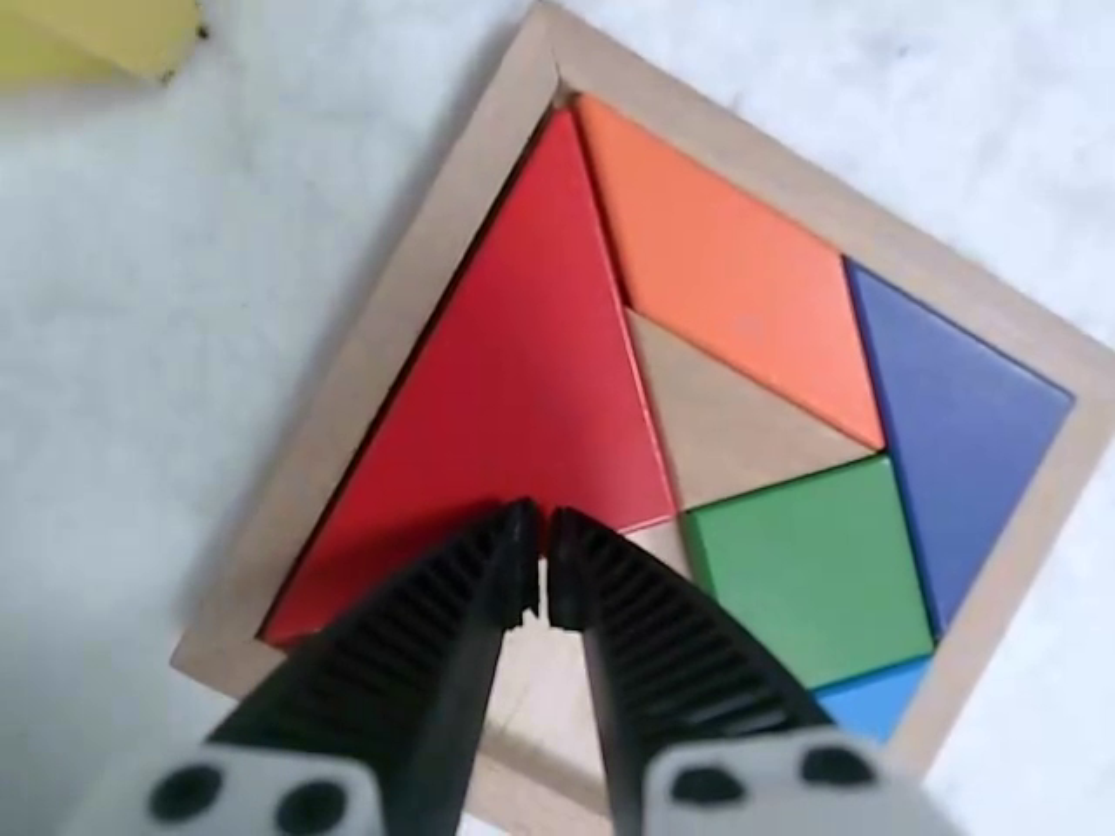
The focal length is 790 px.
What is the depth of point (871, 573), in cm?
13.2
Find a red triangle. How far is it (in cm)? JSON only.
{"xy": [507, 401], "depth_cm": 12.6}
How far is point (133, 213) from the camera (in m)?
0.128
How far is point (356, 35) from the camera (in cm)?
12.8
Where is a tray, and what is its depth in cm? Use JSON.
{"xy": [392, 340], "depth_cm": 12.6}
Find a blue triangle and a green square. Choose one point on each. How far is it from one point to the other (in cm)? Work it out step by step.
Blue triangle: at (950, 420), depth ≈ 13.2 cm
Green square: at (802, 558), depth ≈ 13.1 cm
Difference in the image plane ≈ 3.4 cm
Depth difference = 13.2 - 13.1 = 0.1 cm
Distance = √(difference in the image plane² + depth difference²) = √(3.4² + 0.1²) = 3.4 cm
